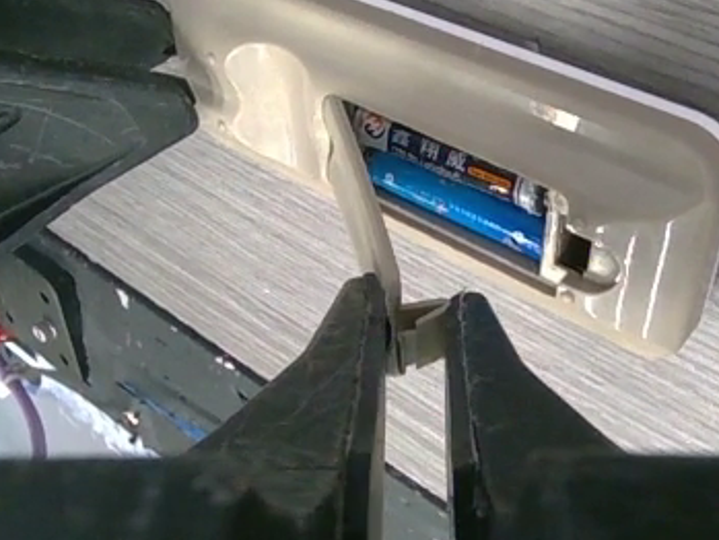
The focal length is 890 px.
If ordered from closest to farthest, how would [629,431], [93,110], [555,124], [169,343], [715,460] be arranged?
[715,460]
[555,124]
[93,110]
[629,431]
[169,343]

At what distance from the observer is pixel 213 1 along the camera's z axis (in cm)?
18.7

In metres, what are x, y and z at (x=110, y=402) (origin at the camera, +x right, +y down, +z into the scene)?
(-0.111, 0.059, 0.420)

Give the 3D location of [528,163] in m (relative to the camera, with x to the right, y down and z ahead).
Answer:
(0.030, -0.019, 0.154)

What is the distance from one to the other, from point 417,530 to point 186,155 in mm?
145

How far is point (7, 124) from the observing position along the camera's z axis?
0.178 m

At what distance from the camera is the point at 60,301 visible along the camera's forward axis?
379mm

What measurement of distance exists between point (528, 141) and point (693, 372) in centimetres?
6.7

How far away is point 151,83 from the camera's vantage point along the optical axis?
0.611 feet

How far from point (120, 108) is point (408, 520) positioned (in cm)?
17.8

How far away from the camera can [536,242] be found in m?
0.162

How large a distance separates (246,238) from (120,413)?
0.589 feet

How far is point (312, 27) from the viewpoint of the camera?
172 millimetres

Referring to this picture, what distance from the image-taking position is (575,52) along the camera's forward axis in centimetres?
15.7

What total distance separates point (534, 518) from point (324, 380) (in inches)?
2.35

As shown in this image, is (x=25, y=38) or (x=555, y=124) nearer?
(x=555, y=124)

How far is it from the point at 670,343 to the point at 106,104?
0.394 feet

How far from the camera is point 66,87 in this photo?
0.572 ft

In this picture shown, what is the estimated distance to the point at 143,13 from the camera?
207mm

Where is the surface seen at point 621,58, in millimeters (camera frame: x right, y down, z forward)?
(46, -37, 151)

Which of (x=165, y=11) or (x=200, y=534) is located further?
(x=165, y=11)

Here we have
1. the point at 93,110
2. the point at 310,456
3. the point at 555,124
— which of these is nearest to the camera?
the point at 310,456

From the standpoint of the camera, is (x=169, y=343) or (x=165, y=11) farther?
(x=169, y=343)
